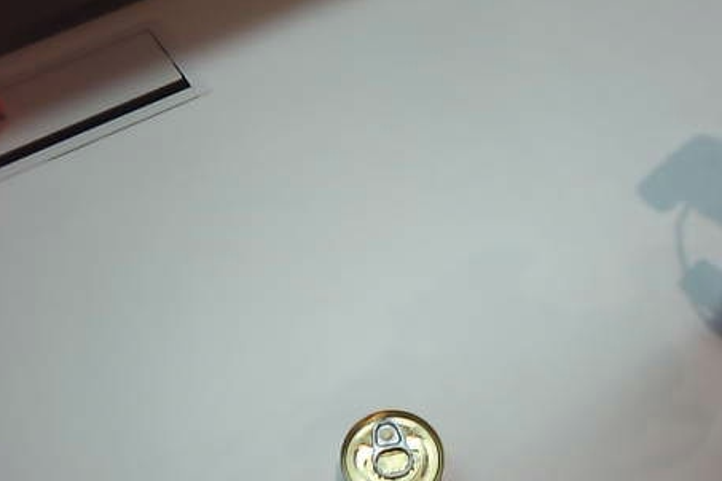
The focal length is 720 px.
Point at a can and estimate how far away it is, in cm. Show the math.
Location: (392, 451)
Edge pixels: (341, 461), (442, 476)
Size in pixels = sqrt((442 - 341)^2 + (476 - 461)^2) = 102 px
Actual size ≈ 4.8 cm
Distance = focal length * actual size / size in pixels = 720 * 4.8 / 102 = 33.9 cm
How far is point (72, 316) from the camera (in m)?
0.490
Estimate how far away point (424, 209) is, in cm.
51.7
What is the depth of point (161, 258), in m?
0.511
